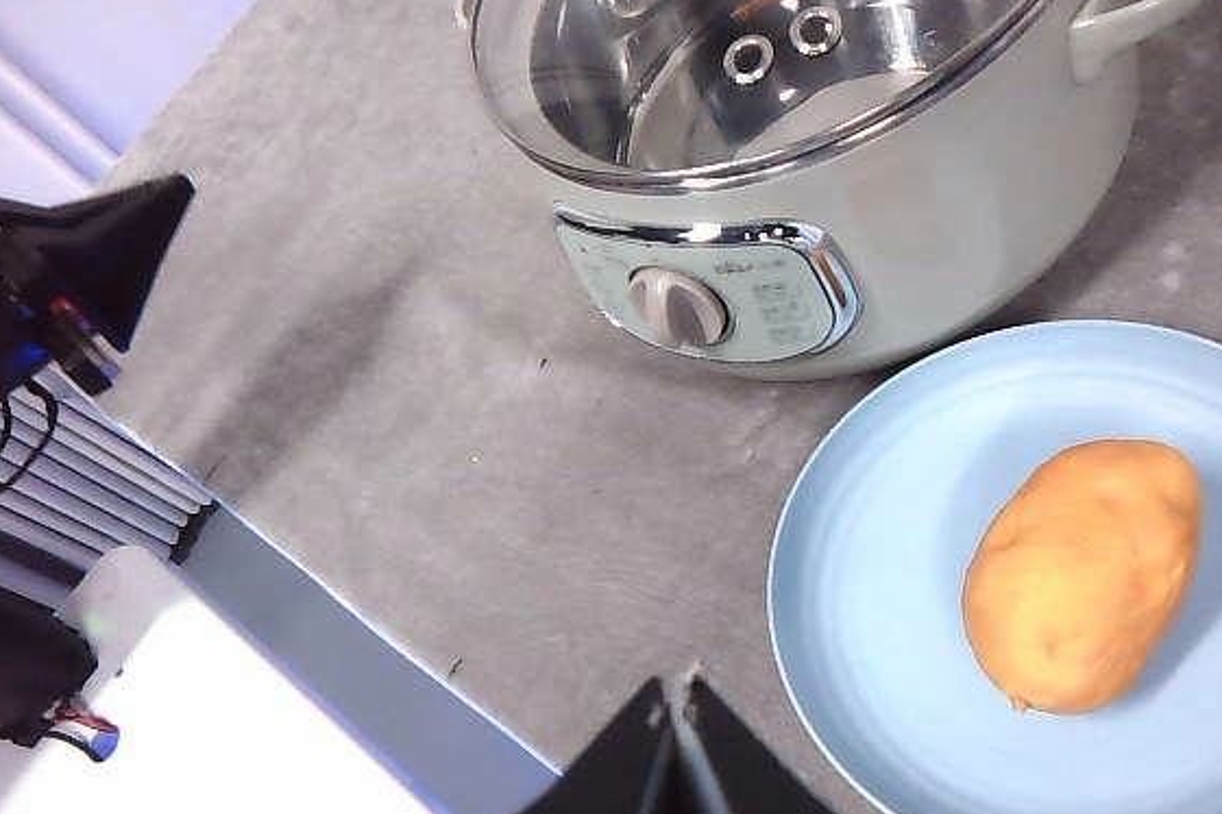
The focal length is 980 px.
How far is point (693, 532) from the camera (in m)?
0.420
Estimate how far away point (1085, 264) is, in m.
0.405
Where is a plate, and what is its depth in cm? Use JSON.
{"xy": [1164, 782], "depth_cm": 31.0}
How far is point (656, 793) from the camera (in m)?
0.106
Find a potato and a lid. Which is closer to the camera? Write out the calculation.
Potato: pixel (1081, 569), depth: about 29.3 cm
Lid: pixel (626, 90), depth: about 45.0 cm
Compare the depths: 29.3 < 45.0
Closer: potato
